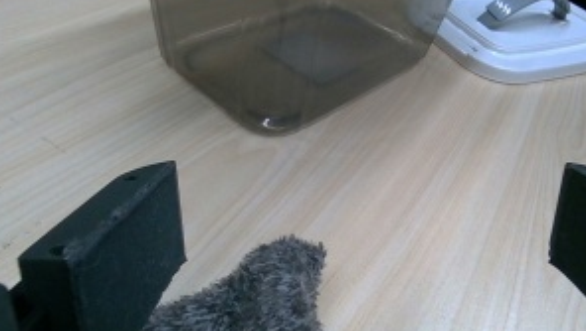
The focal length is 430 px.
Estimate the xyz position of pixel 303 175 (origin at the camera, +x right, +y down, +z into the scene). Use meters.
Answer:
(0.007, 0.006, 0.248)

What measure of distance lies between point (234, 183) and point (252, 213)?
22 mm

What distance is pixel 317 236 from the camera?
21.8 cm

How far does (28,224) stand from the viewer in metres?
0.21

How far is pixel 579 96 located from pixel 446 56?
0.391ft

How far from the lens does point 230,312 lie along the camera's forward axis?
0.17m

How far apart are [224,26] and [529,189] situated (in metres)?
0.21

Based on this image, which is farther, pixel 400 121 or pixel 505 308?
pixel 400 121

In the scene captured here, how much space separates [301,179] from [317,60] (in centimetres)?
6.7

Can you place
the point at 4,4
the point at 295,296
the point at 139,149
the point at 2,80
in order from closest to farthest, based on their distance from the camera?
1. the point at 295,296
2. the point at 139,149
3. the point at 2,80
4. the point at 4,4

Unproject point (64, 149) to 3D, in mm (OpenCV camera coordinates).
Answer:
(-123, -9, 242)

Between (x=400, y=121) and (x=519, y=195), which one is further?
(x=400, y=121)

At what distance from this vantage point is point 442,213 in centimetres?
23.9

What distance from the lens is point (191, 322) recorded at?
159 mm

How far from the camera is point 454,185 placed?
0.26 m

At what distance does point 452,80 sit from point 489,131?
6.5 centimetres

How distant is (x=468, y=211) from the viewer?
0.24 meters

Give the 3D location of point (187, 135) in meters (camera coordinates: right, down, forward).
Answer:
(-0.062, -0.018, 0.261)

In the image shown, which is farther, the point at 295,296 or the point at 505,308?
the point at 505,308

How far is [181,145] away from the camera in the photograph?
25.4 cm

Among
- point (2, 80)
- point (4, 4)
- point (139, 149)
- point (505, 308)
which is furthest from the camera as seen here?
point (4, 4)

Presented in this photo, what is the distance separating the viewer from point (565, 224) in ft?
0.26

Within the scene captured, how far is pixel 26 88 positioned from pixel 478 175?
286 millimetres
